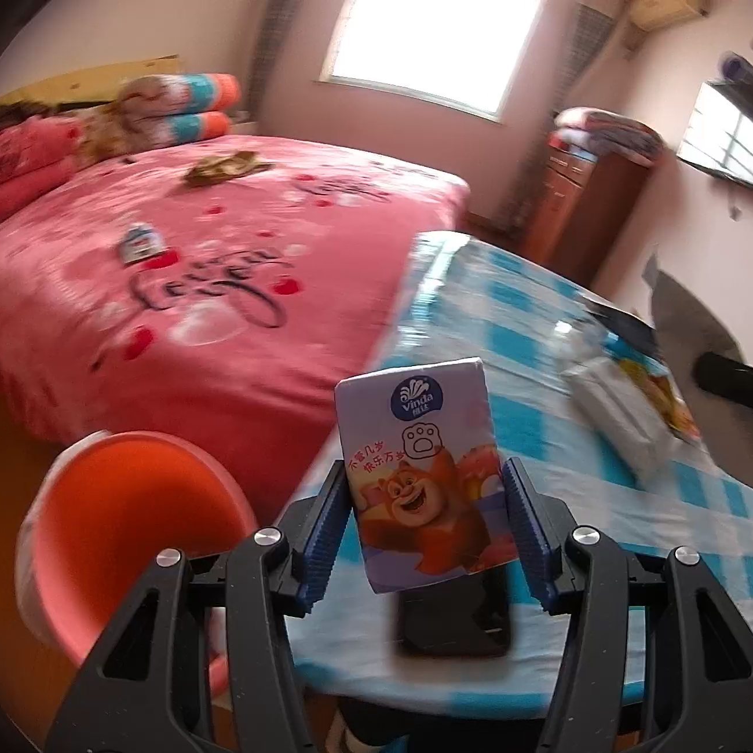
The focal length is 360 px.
Not the pixel distance, the real one: how far is the little packet at (139, 244) from the purple tissue pack at (421, 464)? approx. 28.1 in
How broad is the purple tissue pack? approx. 1.9 in
Report the depth value at the purple tissue pack. approx. 4.2 in
Tell me which of the dark phone-like slab and the little packet sits nearer to the lens. the dark phone-like slab
Please report the distance between the lens and the small crumpled wrapper. approx. 32.0 in
